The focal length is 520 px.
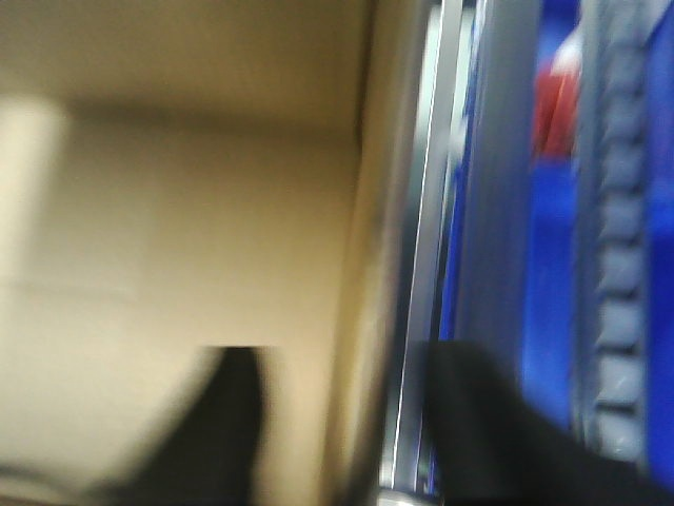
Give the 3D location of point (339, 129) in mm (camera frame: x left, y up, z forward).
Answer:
(-2, 67, 330)

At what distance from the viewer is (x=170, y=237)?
1.059ft

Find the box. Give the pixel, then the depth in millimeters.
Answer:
(179, 210), 329 millimeters

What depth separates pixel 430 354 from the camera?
0.106m

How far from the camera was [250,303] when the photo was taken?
303 millimetres

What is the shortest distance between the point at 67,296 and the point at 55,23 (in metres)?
0.151

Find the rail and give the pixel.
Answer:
(421, 264)

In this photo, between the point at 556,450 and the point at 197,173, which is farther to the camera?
the point at 197,173

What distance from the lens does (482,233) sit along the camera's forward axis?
328mm

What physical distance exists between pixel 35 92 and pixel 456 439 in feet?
1.159

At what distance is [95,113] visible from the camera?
1.150 ft

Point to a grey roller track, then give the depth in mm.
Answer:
(621, 264), 348 mm

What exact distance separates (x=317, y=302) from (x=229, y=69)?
0.450 ft

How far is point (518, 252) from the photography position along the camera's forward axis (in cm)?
32.1

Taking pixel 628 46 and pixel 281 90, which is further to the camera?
pixel 628 46

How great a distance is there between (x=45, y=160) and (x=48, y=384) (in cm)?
14.3

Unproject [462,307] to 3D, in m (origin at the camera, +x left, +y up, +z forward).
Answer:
(-0.074, -0.042, 0.307)

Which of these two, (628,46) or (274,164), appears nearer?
(274,164)

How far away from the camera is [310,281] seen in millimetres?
304

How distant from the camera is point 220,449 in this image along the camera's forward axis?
75 mm
